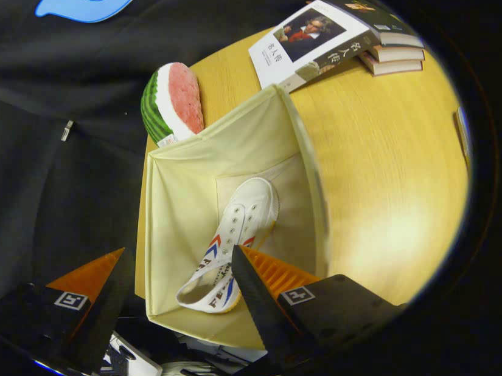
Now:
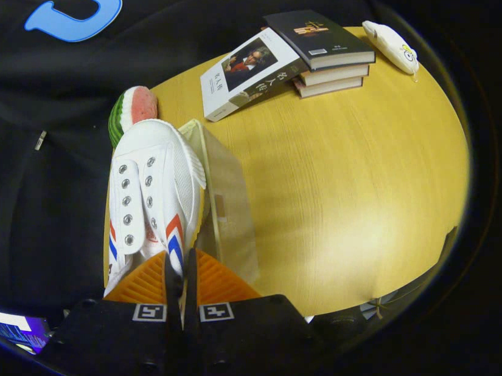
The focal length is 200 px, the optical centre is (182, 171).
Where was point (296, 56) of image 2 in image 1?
[364, 27]
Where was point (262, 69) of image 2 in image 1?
[330, 38]
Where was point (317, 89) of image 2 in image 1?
[389, 67]
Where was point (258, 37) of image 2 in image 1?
[310, 8]
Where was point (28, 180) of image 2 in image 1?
[55, 173]
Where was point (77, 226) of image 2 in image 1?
[109, 221]
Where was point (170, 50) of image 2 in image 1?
[207, 23]
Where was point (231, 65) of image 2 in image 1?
[287, 34]
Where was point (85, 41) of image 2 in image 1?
[106, 21]
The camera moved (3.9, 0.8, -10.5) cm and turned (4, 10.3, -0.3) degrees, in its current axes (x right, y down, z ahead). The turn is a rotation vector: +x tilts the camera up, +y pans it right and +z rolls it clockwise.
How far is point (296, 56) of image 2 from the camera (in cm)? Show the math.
Same point in image 1: (364, 27)
Lens distortion: too large to triangulate
Depth by eye ≈ 26.2 cm
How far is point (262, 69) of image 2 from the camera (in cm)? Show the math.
Same point in image 1: (330, 38)
Lens distortion: too large to triangulate
Depth by eye ≈ 33.1 cm
